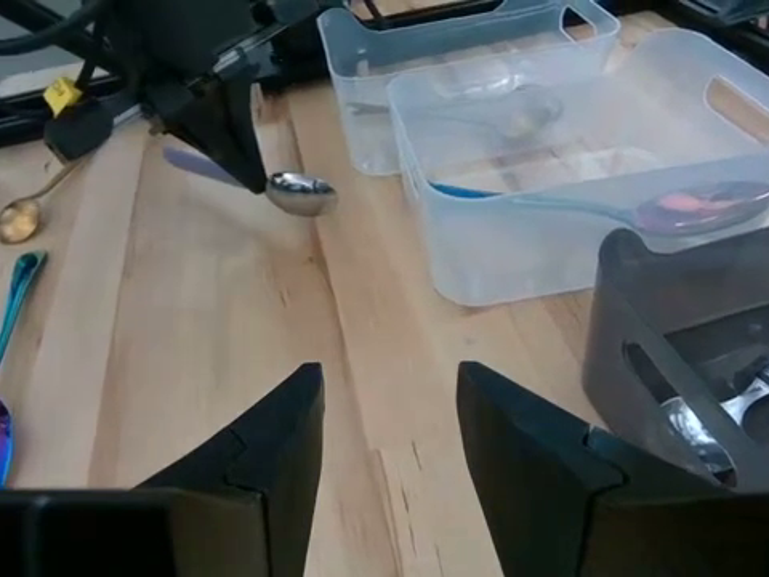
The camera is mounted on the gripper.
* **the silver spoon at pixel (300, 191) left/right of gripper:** left
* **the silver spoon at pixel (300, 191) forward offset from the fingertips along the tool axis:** 25.1 centimetres
